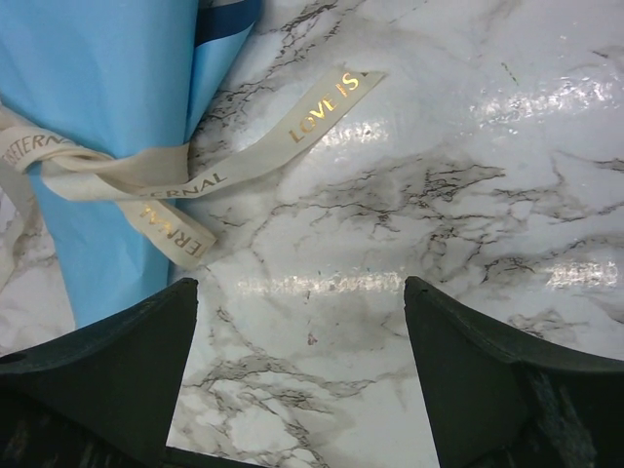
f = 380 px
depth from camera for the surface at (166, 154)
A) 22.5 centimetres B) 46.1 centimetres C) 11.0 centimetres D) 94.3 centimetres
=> A) 22.5 centimetres
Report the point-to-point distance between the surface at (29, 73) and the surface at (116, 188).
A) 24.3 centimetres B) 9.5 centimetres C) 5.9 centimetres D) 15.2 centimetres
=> B) 9.5 centimetres
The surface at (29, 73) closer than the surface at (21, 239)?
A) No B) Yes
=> B) Yes
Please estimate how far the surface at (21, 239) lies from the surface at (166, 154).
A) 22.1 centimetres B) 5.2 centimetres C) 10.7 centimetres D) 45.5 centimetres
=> A) 22.1 centimetres
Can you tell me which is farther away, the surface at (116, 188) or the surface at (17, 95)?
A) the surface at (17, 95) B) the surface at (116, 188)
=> A) the surface at (17, 95)
